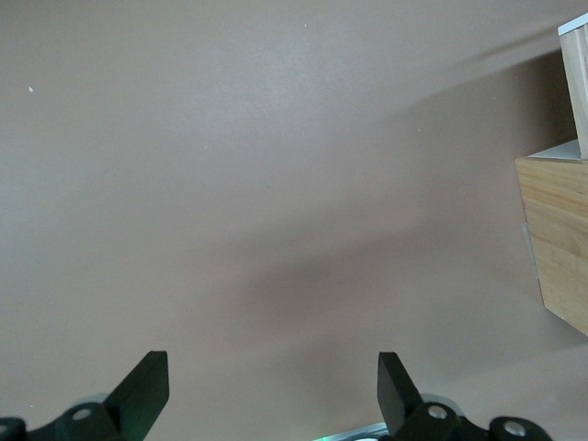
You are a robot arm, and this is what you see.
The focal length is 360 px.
depth of point [210, 412]
I need it in centimeters. Roughly is fine.
It's 64 cm away.
Would point [152, 38] be more than 29 cm from the camera in this shot?
Yes
Which has the lower depth value, point [262, 393] or point [133, 154]?
I'd say point [133, 154].
What is the distance between the camera and point [287, 75] in centimeters? Roughly is fine.
Maybe 50 cm.
